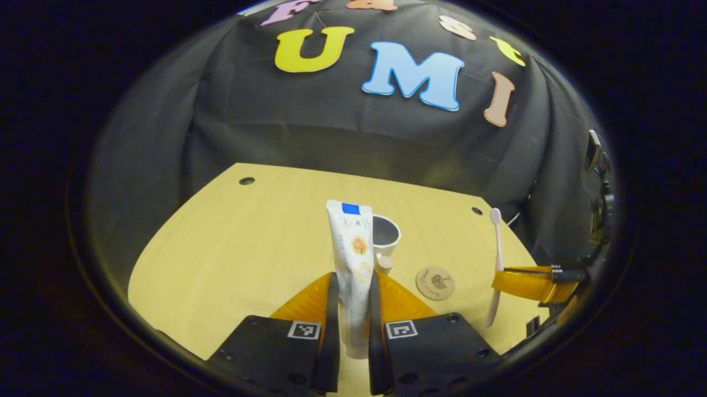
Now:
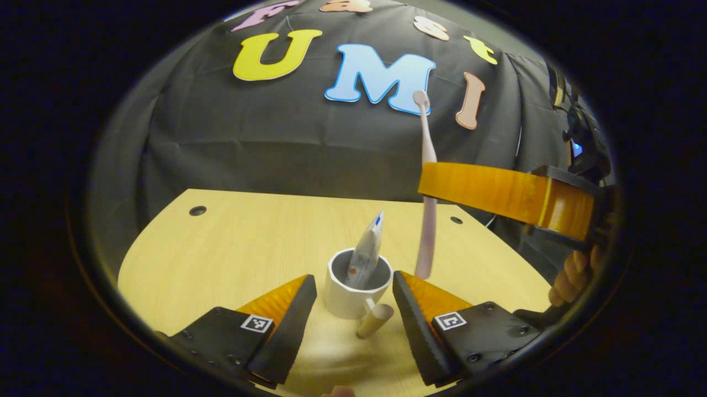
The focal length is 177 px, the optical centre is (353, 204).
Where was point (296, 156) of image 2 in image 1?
[337, 140]
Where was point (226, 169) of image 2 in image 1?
[272, 149]
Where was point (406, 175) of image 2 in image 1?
[437, 164]
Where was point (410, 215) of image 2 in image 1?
[435, 201]
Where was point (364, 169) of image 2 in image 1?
[396, 155]
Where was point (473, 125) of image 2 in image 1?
[502, 123]
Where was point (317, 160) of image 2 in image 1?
[355, 145]
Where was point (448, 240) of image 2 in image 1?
[465, 229]
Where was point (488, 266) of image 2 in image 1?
[496, 257]
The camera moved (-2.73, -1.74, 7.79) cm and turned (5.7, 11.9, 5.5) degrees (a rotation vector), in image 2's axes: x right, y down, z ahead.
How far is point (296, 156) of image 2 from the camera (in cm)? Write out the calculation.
In image 1: (337, 140)
Lens distortion: too large to triangulate
Depth ≈ 55.1 cm
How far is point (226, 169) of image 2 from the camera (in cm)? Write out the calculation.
In image 1: (272, 149)
Lens distortion: too large to triangulate
Depth ≈ 52.6 cm
